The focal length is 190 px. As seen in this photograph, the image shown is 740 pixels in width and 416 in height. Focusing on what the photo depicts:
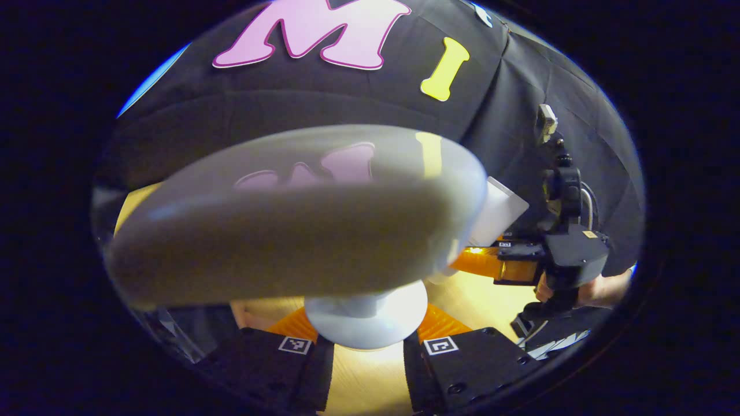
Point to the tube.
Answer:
(500, 210)

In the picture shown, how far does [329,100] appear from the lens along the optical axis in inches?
13.47

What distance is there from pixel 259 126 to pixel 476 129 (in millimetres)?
815

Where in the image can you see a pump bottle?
[300, 220]

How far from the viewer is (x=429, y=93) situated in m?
0.43

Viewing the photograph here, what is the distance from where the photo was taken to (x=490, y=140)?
660 millimetres

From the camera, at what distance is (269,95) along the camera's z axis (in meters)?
0.26

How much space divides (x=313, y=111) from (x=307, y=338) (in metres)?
0.45

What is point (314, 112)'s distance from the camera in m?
0.35

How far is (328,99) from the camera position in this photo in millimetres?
338

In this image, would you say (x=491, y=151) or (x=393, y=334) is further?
(x=491, y=151)

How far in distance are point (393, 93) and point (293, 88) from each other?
0.25 metres

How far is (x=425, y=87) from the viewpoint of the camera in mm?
404

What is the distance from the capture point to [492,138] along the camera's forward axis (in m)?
0.65

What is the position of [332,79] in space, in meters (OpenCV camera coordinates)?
(-0.088, -0.321, 0.295)

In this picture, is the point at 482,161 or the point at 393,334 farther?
the point at 482,161

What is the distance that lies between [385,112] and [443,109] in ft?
0.73

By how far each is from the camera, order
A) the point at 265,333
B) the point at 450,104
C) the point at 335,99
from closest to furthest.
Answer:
the point at 265,333
the point at 335,99
the point at 450,104

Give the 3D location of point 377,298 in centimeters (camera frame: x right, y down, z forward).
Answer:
(0.2, 4.7, 8.0)
